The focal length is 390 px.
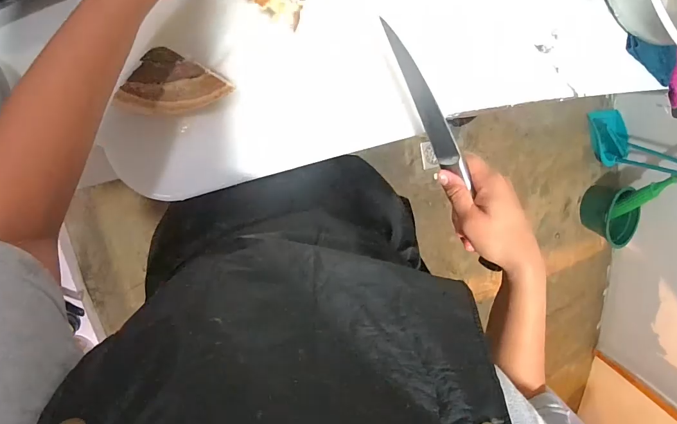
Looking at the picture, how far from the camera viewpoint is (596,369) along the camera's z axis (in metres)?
1.77

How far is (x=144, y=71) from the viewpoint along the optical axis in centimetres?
27.2

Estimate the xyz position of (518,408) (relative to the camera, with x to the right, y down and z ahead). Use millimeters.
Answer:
(109, 116, 195)

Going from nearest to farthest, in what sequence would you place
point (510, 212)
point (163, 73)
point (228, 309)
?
point (228, 309) → point (163, 73) → point (510, 212)

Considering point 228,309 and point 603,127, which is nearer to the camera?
point 228,309

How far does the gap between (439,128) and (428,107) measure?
0.071 ft

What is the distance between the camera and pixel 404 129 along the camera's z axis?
1.278ft

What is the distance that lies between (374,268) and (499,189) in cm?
14.8

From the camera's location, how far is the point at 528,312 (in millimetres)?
321

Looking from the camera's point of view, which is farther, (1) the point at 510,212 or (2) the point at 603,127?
(2) the point at 603,127

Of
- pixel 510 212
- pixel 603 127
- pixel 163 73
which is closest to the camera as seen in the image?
pixel 163 73

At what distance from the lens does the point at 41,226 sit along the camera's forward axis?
0.19 metres

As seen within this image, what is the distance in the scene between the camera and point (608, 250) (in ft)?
5.27

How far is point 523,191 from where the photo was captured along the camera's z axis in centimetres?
155.5

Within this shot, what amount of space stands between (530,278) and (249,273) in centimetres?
24.4

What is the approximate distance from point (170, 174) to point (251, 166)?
7.9 centimetres

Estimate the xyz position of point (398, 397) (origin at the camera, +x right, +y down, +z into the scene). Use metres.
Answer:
(0.032, 0.094, 0.184)

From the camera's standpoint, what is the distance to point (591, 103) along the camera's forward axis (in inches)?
54.57

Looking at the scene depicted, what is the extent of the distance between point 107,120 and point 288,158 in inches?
7.21

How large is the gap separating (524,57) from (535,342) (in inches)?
12.58

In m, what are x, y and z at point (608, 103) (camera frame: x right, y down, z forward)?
(1.195, -0.448, 1.374)

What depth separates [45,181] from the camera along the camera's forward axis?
0.18 metres
